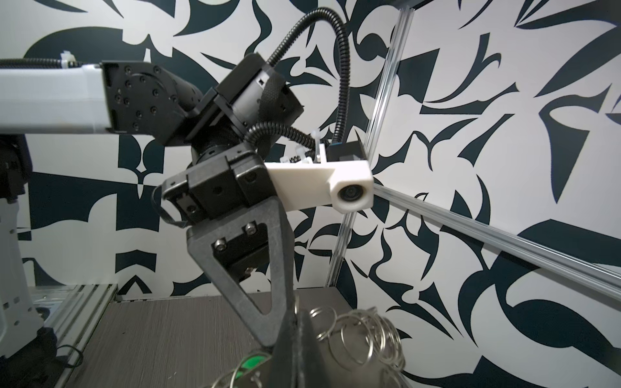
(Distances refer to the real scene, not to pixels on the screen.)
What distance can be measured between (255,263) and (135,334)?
55.1cm

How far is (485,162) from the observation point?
1.559 feet

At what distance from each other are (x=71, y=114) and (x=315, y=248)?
759mm

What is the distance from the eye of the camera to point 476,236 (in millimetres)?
453

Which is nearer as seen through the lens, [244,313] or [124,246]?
[244,313]

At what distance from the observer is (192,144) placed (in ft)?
0.739

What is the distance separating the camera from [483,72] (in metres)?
0.496

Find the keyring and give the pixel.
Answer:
(366, 335)

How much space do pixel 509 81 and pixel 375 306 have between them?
2.117ft

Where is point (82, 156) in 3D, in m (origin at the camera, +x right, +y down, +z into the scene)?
(-0.518, -0.092, 0.524)

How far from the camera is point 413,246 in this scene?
61.4cm

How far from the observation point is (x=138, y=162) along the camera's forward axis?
57.0cm

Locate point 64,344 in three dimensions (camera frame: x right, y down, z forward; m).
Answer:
(-0.486, 0.290, 0.453)

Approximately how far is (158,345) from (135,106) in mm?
523

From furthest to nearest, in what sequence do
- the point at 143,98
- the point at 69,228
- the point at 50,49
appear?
the point at 69,228, the point at 50,49, the point at 143,98

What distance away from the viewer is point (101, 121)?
7.90 inches

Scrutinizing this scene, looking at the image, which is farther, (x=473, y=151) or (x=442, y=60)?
(x=442, y=60)

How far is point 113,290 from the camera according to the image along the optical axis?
1.998 ft
